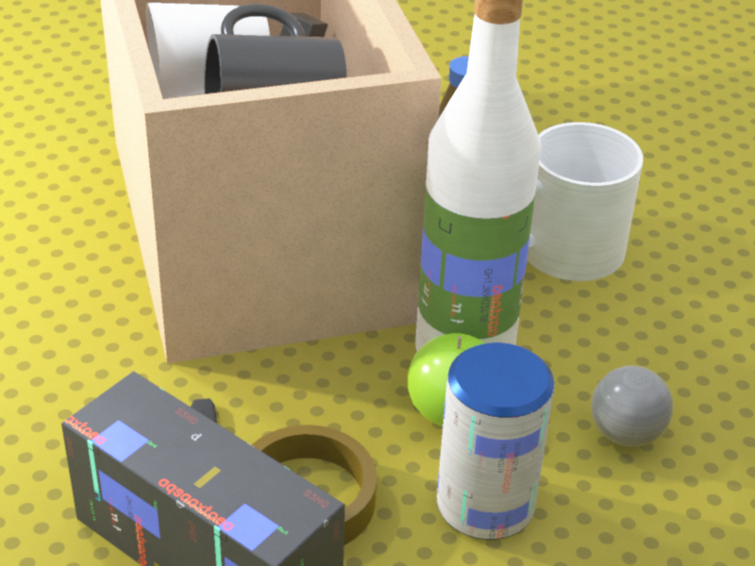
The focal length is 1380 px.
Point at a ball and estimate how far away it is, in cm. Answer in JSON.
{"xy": [631, 406], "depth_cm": 93.7}
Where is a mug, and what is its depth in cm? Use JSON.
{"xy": [583, 212], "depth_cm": 107.0}
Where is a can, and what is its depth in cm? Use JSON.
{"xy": [494, 440], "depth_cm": 84.0}
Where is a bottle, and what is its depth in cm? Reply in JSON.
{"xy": [479, 191], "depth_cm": 91.2}
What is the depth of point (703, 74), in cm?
137.0
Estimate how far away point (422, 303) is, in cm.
100.7
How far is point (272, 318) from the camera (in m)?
1.02
